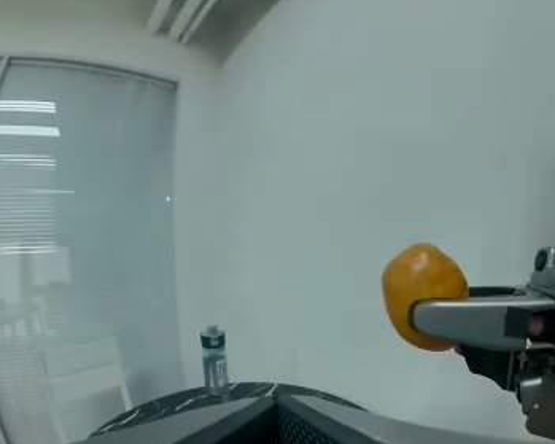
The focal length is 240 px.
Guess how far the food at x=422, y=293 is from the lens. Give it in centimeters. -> ~14.8 cm
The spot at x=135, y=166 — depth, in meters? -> ~1.278 m
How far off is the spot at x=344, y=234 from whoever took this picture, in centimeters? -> ~77.3 cm
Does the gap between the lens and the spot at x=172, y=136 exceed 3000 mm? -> no
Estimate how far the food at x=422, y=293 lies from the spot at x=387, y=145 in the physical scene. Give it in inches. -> ~25.7 in
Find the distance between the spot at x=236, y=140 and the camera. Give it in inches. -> ~54.0 in
